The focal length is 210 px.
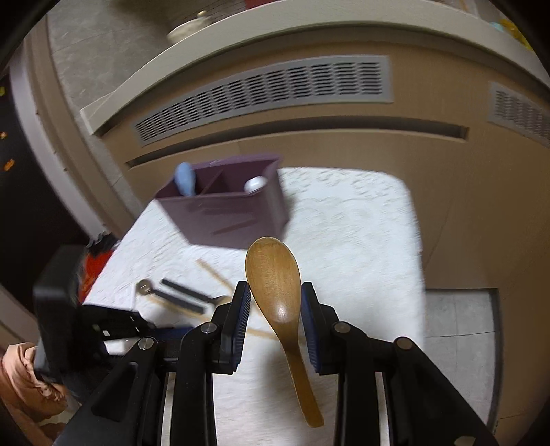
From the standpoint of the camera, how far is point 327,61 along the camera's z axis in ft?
0.77

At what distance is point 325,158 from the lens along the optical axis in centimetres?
36.8

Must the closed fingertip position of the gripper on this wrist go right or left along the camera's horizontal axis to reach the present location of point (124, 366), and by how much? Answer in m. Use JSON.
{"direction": "left", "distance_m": 0.059}

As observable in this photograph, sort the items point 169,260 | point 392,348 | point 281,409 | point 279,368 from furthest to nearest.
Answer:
point 169,260 → point 279,368 → point 281,409 → point 392,348

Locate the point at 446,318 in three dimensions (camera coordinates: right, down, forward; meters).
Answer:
(0.638, 0.317, 0.540)

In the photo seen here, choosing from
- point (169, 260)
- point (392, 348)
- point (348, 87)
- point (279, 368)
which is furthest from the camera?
point (169, 260)

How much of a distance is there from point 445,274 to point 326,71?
0.63 metres

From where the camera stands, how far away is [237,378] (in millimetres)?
185

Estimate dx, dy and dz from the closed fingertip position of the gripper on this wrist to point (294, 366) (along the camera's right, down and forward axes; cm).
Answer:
(1.0, 3.9, -2.8)

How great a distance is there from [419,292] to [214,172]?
32.6cm

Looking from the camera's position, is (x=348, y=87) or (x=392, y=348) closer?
(x=392, y=348)

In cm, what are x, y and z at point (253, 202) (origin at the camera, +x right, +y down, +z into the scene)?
(-2.2, -3.3, 22.9)

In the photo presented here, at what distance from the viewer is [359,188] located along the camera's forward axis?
1.095ft

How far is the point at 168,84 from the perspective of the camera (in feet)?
1.04

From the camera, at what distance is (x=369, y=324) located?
192 millimetres

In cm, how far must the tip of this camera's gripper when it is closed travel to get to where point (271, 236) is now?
14.6

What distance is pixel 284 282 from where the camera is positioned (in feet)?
0.36

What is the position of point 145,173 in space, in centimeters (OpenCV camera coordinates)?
(-40.0, -18.5, 55.1)

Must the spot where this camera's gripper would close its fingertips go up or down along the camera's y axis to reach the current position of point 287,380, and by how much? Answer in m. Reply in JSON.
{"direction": "down", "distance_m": 0.111}

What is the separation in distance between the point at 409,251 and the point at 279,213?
182 millimetres

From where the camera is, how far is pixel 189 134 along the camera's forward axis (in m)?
0.41

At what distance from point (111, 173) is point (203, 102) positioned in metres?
0.47

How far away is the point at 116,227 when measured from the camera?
61.9cm

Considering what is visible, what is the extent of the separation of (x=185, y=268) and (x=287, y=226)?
6.90 inches

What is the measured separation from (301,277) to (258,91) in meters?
0.31

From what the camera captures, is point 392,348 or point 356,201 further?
point 356,201

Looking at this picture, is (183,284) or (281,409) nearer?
(281,409)
